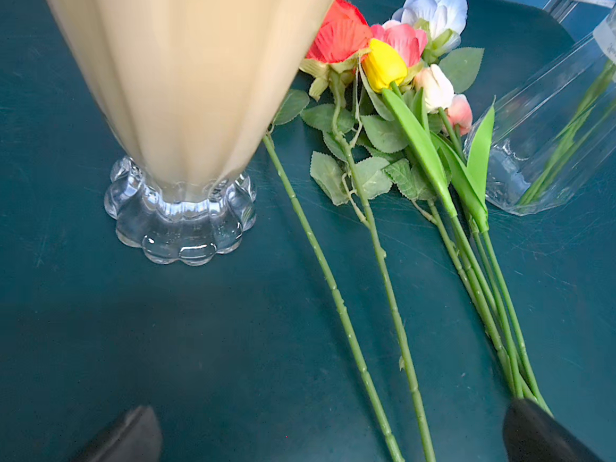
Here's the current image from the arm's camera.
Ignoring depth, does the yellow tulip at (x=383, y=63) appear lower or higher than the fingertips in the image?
Higher

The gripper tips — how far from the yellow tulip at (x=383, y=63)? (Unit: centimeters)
About 26.5 centimeters

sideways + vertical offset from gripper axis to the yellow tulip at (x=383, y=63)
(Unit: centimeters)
4.3 centimeters right, then 4.8 centimeters up

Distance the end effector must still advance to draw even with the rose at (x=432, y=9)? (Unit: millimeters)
About 360 millimeters

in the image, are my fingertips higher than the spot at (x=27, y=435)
Yes

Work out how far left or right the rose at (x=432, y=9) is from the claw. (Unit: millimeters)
107 millimeters right

